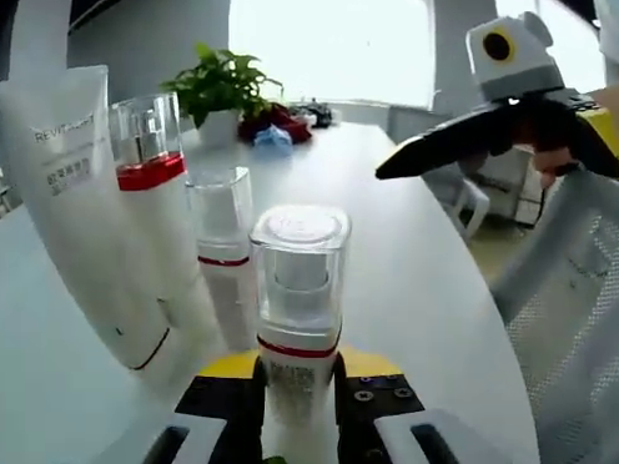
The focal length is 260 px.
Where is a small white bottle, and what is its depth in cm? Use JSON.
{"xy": [298, 241], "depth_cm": 7.2}
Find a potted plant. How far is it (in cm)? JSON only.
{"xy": [219, 91], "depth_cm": 66.6}
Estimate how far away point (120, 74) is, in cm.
189.4
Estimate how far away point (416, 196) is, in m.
0.428
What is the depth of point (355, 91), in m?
1.849
